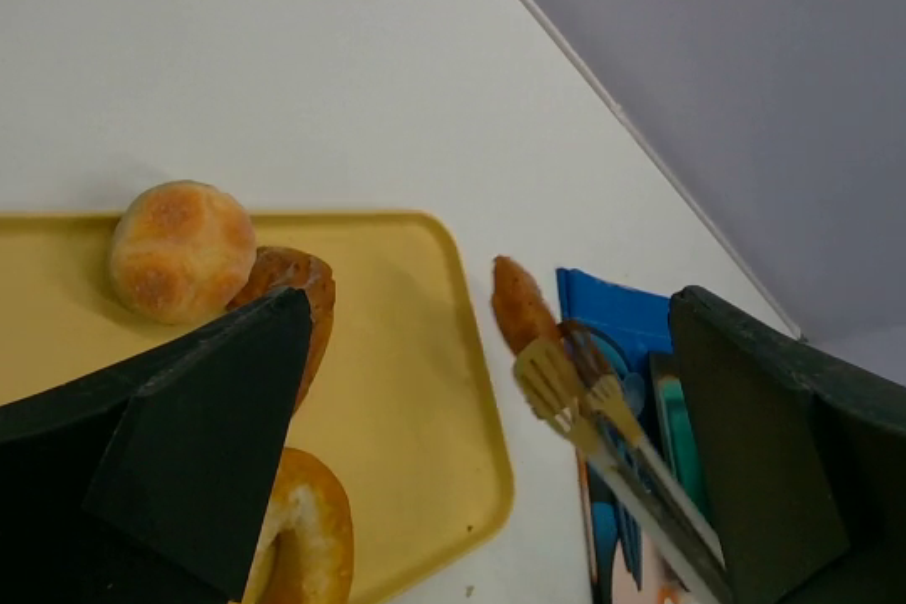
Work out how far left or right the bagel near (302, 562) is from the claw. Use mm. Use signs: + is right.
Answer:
-91
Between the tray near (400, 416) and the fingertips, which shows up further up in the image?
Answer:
the fingertips
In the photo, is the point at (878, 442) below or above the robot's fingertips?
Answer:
below
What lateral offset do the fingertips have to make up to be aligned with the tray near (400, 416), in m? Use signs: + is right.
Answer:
-0.064
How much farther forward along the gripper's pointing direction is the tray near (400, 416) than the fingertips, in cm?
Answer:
8.2
